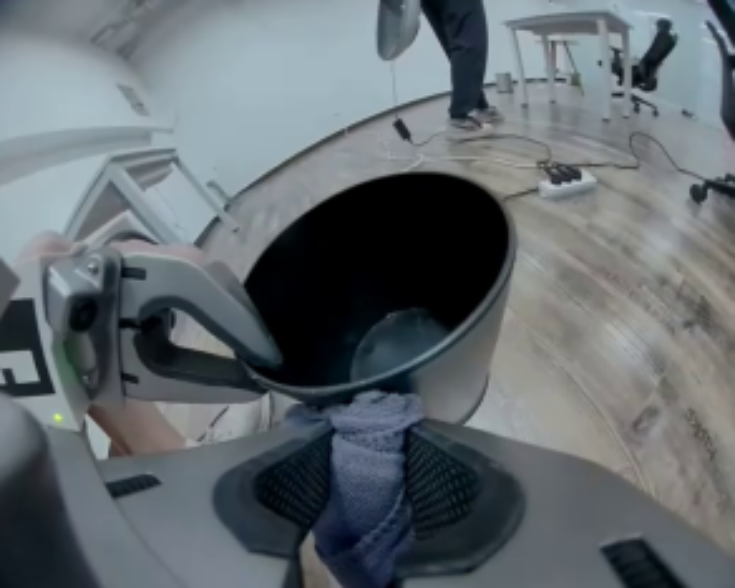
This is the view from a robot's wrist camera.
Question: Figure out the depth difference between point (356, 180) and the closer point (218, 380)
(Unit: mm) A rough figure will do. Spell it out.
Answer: Nine hundred forty-three millimetres.

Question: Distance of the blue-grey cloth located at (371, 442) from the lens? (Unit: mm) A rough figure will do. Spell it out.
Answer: Eighty-three millimetres.

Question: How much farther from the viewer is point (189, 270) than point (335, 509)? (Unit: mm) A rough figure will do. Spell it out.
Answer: Twenty millimetres.

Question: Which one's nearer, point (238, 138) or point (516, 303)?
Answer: Point (516, 303).

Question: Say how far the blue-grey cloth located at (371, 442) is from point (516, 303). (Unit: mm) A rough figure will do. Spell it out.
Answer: Three hundred fifty-eight millimetres.

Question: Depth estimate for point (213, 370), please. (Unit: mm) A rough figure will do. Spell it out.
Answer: One hundred twenty-one millimetres.

